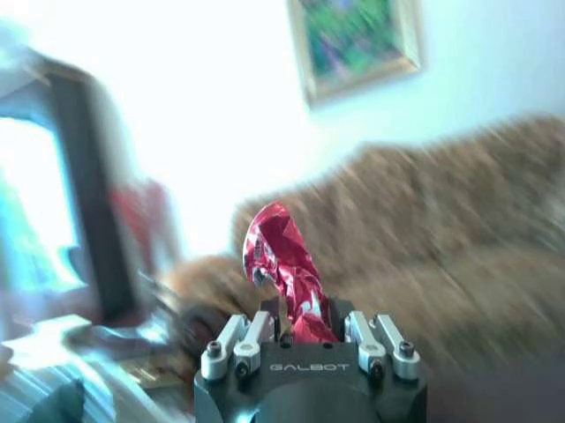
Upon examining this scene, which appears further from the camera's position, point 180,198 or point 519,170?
point 180,198

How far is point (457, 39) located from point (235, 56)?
0.784 metres

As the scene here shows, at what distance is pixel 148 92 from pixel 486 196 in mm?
1290

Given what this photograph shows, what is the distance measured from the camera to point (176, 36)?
1.165 m

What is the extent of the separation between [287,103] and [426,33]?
19.81 inches

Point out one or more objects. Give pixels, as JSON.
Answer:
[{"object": "crumpled red foil wrapper", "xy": [284, 269]}]

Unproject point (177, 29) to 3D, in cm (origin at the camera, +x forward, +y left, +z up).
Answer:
(115.9, 44.7, 56.9)

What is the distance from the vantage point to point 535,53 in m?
0.906

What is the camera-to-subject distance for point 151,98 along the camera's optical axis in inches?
48.53

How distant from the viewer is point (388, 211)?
0.881 metres

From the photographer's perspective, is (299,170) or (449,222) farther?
(299,170)

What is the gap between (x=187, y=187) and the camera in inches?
49.08

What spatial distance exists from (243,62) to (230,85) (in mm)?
85

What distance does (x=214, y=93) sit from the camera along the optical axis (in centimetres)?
116.0

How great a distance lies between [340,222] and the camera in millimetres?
922

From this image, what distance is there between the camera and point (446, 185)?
2.773 feet

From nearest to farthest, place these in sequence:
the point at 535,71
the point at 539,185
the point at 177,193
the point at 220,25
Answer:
the point at 539,185, the point at 535,71, the point at 220,25, the point at 177,193

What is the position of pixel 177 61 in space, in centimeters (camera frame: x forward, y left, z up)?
(117.8, 45.3, 48.0)
